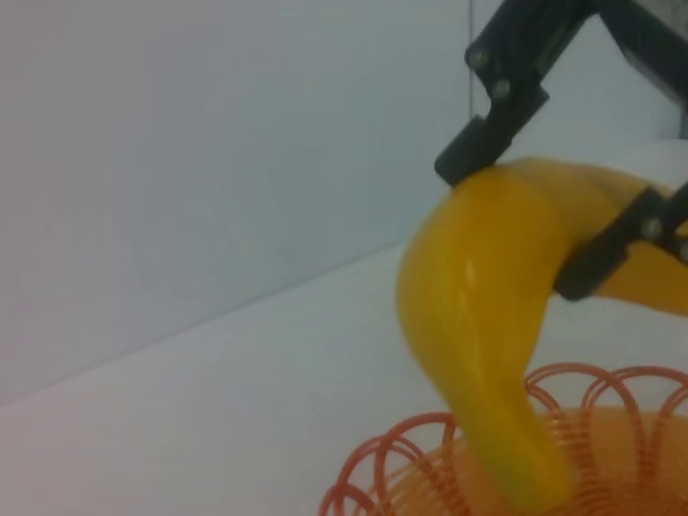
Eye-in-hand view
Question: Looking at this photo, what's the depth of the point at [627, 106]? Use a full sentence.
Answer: The point at [627, 106] lies at roughly 32.1 inches from the camera.

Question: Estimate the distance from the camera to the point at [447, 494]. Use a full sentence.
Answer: The point at [447, 494] sits 11.7 inches from the camera.

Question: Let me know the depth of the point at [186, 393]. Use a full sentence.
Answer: The distance between the camera and the point at [186, 393] comes out to 17.4 inches.

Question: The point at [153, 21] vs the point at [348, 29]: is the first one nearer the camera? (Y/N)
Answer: Y

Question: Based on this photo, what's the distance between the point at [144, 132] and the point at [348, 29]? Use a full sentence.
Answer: From the point at [144, 132] to the point at [348, 29] it is 6.0 inches.

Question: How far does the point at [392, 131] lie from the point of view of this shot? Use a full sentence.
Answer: Looking through the camera, the point at [392, 131] is about 23.2 inches away.

